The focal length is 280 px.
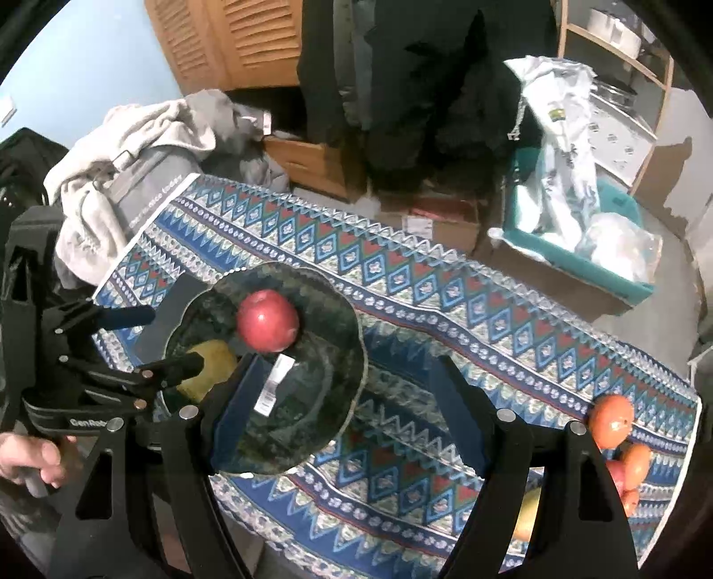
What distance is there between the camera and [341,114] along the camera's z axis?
50.3 centimetres

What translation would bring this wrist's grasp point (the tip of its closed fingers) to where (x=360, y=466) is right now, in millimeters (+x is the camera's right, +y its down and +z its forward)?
(14, 129, 87)

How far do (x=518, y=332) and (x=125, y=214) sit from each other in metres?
0.711

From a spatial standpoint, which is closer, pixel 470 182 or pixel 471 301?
pixel 471 301

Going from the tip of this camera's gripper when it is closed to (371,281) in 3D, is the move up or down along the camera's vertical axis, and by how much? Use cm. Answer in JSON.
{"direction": "up", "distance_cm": 4.5}

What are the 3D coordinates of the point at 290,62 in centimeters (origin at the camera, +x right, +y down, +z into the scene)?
(-13.6, -56.8, 51.0)

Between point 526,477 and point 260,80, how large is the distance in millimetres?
902

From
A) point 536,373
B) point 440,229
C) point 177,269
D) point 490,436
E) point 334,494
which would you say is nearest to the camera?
point 490,436

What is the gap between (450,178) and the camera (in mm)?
726

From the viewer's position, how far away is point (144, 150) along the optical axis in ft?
1.309

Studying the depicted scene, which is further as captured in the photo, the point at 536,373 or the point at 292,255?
the point at 292,255

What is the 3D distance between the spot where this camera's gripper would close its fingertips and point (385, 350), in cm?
16.5

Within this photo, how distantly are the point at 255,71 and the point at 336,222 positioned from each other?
617 mm

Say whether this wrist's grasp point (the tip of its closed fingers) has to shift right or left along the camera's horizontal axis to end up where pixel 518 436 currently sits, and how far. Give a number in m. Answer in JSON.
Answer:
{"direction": "right", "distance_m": 0.050}

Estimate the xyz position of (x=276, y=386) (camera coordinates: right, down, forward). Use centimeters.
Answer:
(-7.8, 11.2, 29.4)

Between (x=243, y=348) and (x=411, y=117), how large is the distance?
45.9 cm

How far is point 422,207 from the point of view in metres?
0.712

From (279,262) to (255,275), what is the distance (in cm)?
3.6

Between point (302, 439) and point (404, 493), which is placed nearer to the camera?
point (404, 493)

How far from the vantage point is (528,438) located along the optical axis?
5.8cm

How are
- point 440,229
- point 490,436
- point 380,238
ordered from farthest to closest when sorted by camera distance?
point 440,229
point 380,238
point 490,436

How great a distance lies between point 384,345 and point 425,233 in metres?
0.450

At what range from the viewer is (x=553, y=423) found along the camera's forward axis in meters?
0.221

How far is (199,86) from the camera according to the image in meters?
0.714

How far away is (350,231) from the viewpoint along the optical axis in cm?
36.9

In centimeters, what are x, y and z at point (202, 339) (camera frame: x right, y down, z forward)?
(-19.5, 7.0, 33.7)

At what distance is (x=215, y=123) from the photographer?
60.3 cm
